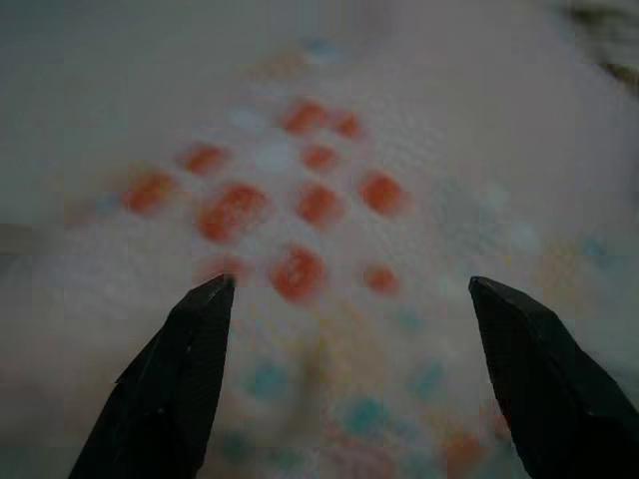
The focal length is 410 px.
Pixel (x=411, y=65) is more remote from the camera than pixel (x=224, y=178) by 2.5 in.
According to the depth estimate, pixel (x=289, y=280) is 10.6 in from the camera.
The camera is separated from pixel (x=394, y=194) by 11.4 in.
